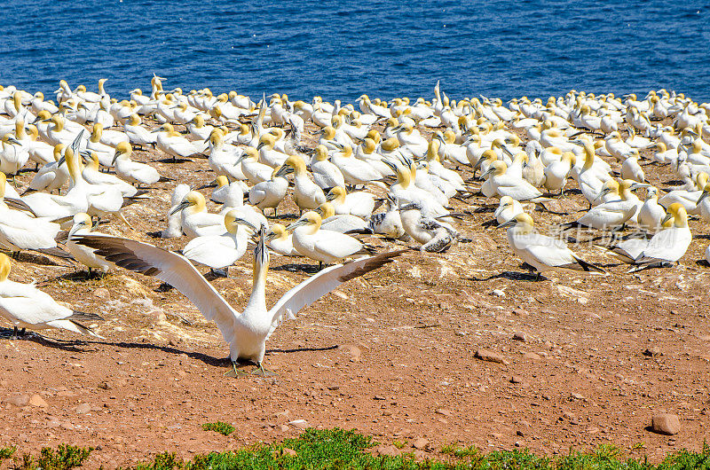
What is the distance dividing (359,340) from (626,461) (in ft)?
14.4

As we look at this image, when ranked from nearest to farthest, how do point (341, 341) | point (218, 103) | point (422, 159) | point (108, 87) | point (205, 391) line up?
1. point (205, 391)
2. point (341, 341)
3. point (422, 159)
4. point (218, 103)
5. point (108, 87)

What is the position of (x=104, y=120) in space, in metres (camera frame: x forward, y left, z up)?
(34.91, 5.62, 2.58)

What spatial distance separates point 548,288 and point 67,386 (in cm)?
866

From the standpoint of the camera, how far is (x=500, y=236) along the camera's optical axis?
22047 mm

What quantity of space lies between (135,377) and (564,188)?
18.8m

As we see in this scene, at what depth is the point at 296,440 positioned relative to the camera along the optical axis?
381 inches

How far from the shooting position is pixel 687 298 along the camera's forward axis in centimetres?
1766

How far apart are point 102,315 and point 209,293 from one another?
268 centimetres

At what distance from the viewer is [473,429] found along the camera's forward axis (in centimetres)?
1065

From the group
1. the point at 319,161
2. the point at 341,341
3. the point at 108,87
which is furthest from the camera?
the point at 108,87

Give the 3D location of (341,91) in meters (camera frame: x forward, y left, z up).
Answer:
(68.94, 0.61, 6.34)

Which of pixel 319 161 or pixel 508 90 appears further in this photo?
pixel 508 90

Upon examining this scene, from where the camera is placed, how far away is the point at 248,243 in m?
19.8

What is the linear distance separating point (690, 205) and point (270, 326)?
1366 centimetres

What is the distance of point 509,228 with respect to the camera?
62.1 ft

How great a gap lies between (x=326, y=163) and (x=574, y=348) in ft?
35.3

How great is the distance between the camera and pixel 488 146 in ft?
105

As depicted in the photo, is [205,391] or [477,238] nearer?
[205,391]

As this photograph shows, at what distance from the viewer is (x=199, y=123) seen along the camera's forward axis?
32625 millimetres

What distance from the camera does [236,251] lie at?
645 inches

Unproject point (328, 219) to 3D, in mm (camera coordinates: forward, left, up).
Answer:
(19812, 333, 198)

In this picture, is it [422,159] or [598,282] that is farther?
[422,159]
